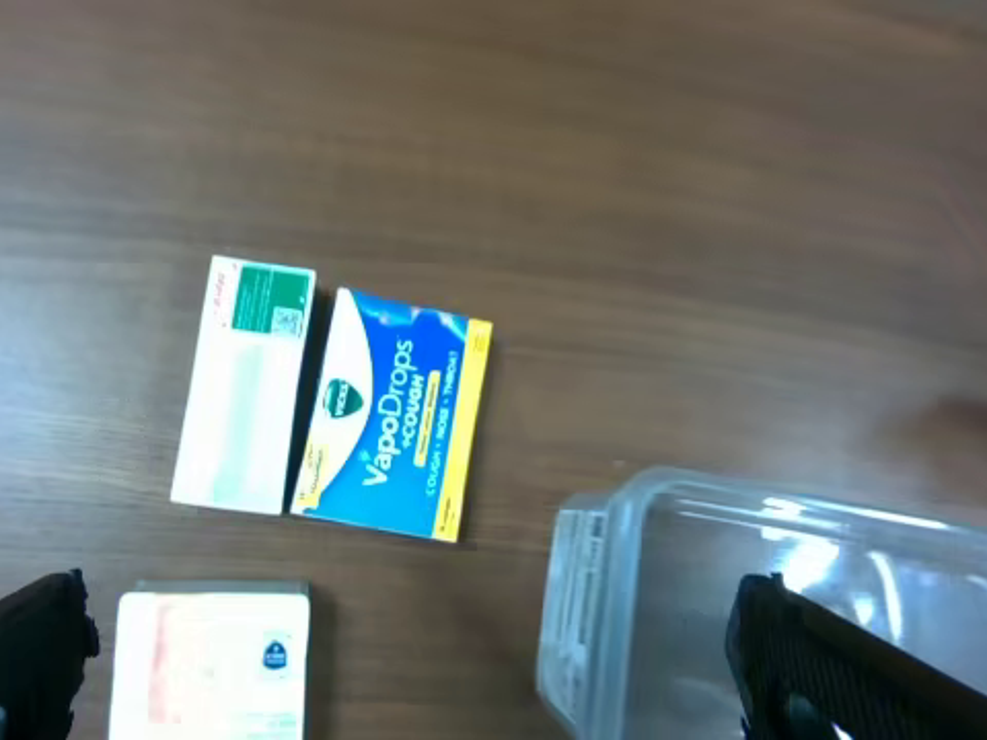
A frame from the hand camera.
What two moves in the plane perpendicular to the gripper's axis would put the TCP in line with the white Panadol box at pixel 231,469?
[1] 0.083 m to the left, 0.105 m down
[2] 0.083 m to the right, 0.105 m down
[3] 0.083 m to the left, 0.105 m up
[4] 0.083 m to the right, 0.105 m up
[1]
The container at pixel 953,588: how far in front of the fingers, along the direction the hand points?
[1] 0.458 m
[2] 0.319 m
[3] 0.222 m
[3]
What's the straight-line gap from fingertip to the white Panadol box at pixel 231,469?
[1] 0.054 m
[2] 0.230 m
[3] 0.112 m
[2]
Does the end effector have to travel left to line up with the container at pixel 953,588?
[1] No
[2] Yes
[1]
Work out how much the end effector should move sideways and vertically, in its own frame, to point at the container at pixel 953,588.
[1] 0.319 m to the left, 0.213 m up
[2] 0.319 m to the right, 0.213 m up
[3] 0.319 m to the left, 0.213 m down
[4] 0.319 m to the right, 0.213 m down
[4]
